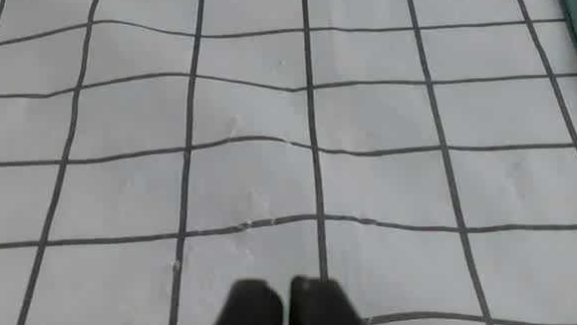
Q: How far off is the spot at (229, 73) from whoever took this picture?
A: That's 0.367 m.
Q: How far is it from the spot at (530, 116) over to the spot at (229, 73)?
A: Just about 0.120 m.
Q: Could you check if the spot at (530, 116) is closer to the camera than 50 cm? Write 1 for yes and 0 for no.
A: 1
